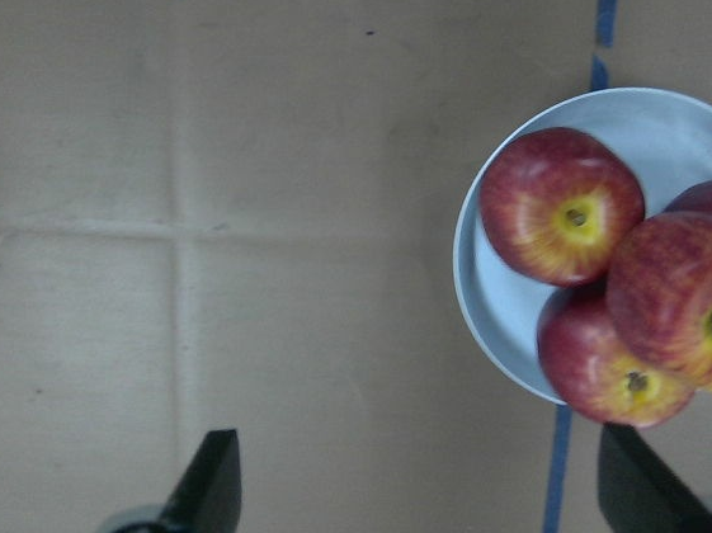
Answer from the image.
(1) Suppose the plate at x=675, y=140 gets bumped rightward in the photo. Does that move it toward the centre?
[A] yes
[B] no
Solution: [B]
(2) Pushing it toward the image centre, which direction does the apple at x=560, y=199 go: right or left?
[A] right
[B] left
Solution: [B]
